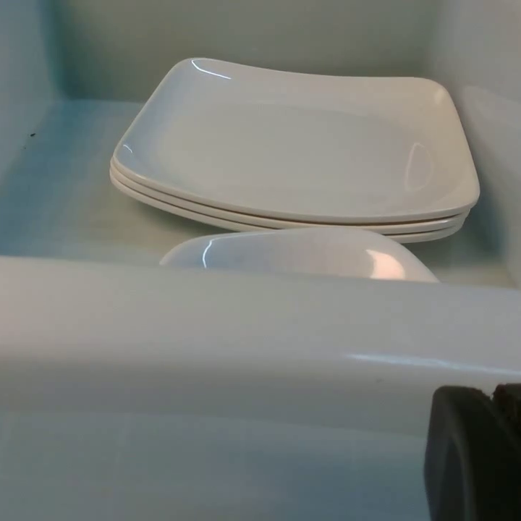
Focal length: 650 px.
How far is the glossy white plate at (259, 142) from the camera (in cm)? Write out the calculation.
Actual size ~ 23.0 cm
Edge pixels: (128, 128), (471, 159)
Size in pixels = sqrt((471 - 128)**2 + (159 - 128)**2) = 344 px
Distance = focal length * actual size / size in pixels = 650 * 23.0 / 344 = 43.5 cm
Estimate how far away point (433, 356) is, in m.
0.12
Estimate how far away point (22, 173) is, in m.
0.47
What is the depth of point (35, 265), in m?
0.14
